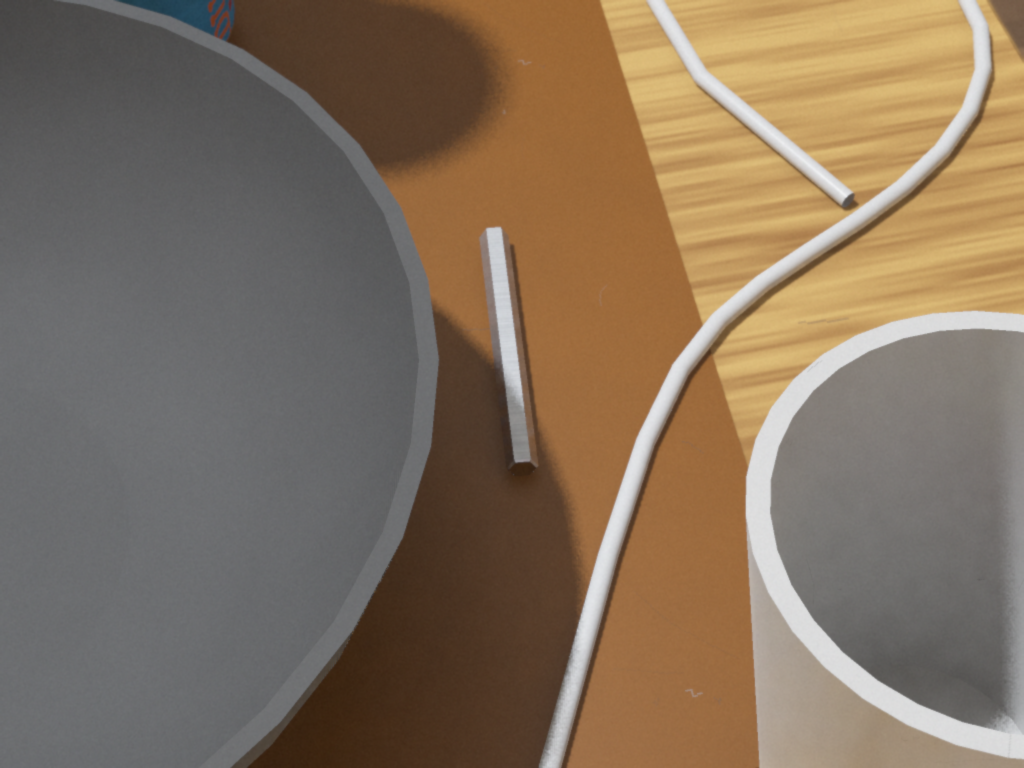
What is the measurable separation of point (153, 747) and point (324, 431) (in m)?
0.059

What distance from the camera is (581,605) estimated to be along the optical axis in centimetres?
30.3

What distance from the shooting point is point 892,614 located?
28.1 centimetres

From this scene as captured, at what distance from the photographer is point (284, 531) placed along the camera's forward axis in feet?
0.964

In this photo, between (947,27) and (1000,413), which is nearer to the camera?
(1000,413)

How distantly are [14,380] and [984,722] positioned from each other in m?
0.180

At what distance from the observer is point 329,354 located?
0.996 feet

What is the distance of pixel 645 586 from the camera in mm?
305

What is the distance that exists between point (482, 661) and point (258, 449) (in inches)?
2.11

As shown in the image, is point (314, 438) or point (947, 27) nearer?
point (314, 438)

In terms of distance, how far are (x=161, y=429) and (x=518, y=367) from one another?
6.5 centimetres

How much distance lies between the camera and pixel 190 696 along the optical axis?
279 mm

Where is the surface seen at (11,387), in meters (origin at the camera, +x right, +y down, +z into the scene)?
(-0.092, 0.001, 0.327)

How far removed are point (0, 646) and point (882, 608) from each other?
143 mm

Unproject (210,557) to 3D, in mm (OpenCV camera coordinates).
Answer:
(-51, 29, 301)

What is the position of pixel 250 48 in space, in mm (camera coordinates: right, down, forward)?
(-57, -73, 389)

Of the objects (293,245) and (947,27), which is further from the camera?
(947,27)

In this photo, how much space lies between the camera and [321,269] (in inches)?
12.14

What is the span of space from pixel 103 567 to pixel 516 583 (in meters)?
0.070

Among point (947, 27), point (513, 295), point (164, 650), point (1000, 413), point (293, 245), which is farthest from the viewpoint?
point (947, 27)

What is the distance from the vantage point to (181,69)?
320 mm

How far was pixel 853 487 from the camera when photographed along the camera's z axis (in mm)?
256

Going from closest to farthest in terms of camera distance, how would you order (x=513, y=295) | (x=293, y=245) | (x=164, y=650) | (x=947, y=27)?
(x=164, y=650) → (x=293, y=245) → (x=513, y=295) → (x=947, y=27)
